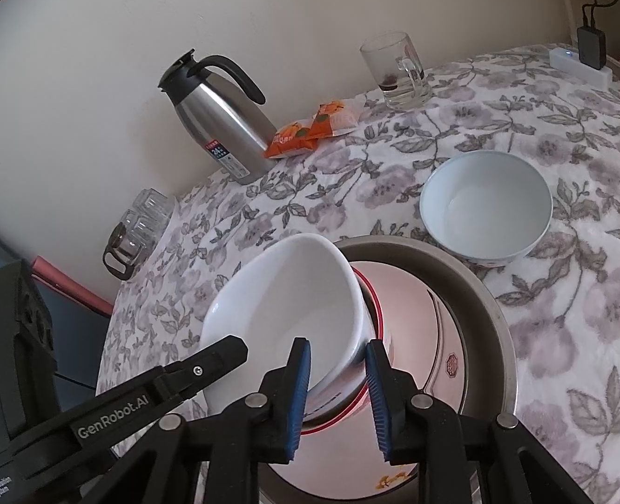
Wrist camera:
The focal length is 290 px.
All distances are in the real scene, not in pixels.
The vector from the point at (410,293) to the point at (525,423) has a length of 5.4 inches.
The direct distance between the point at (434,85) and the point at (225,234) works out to 17.6 inches.
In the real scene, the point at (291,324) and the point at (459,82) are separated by 18.0 inches, point to point.
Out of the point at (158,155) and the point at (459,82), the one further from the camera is the point at (158,155).
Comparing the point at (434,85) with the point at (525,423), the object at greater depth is the point at (434,85).
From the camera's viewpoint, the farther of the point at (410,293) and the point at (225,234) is the point at (225,234).
